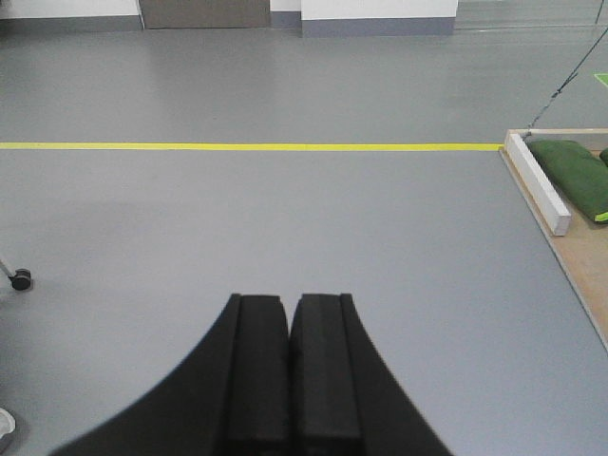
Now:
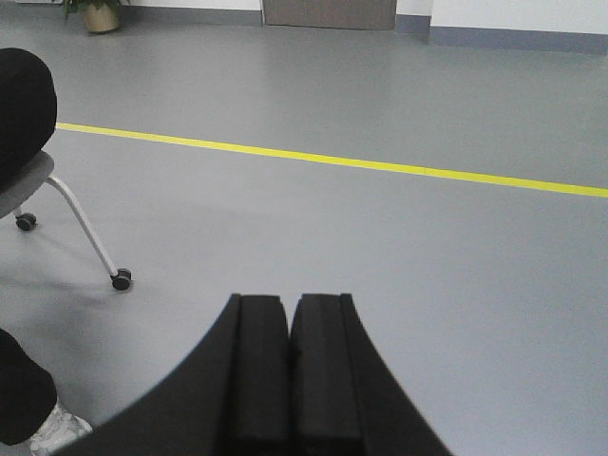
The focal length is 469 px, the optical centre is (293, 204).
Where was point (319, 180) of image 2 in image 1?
[212, 166]
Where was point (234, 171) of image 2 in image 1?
[127, 167]
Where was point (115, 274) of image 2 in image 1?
[13, 274]
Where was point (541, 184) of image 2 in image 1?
[402, 147]
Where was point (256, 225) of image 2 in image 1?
[155, 213]
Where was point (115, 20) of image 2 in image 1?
out of view
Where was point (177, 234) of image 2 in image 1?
[75, 231]
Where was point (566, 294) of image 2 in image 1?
[424, 229]
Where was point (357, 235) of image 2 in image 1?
[250, 208]
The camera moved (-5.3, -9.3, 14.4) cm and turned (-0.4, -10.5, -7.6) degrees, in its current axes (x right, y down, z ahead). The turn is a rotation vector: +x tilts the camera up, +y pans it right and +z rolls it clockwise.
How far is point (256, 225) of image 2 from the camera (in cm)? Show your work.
In image 1: (155, 213)
Lens distortion: small
Without the rotation = (155, 213) rotated by (0.4, 10.5, 7.6) degrees = (245, 197)
Parallax in y = 197 − 225 = -28 px
Pixels from centre = 197 − 204 = -7 px
Depth = (focal length × move down − pixels from centre × move ahead) / parallax = (469 × (-9.3) − (-7) × 14.4) / (-28) = (-4361.7 − (-100.8)) / (-28) = -4260.9 / (-28) = 152.2 cm
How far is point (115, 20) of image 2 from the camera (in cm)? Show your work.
In image 1: out of view, so can't triangulate
Estimated depth ≈ 345.3 cm
